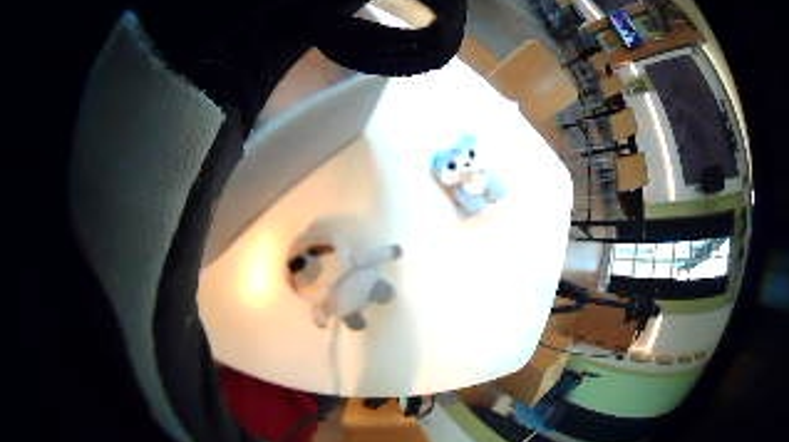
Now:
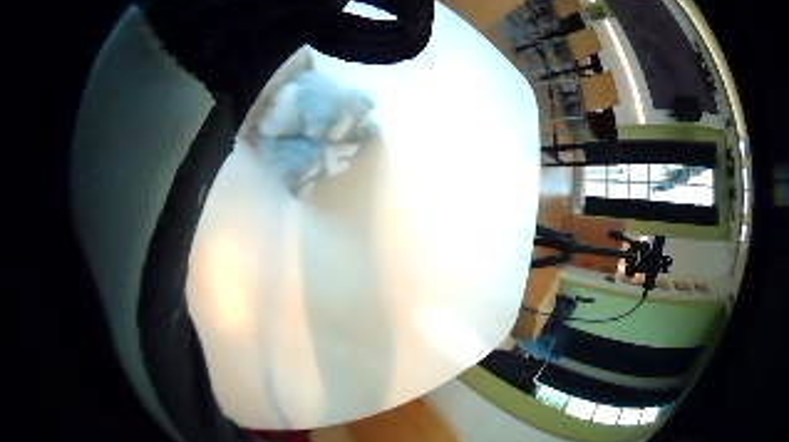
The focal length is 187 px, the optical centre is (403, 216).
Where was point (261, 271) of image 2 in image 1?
[433, 261]
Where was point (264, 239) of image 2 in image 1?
[440, 245]
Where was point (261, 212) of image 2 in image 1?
[443, 232]
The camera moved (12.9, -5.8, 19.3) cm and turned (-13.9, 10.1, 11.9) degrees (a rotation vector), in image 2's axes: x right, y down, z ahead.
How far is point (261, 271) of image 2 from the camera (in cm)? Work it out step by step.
Match in image 1: (433, 261)
Lens distortion: too large to triangulate
Estimated depth ≈ 14.0 cm
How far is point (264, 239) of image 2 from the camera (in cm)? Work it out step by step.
Match in image 1: (440, 245)
Lens distortion: too large to triangulate
Estimated depth ≈ 13.9 cm
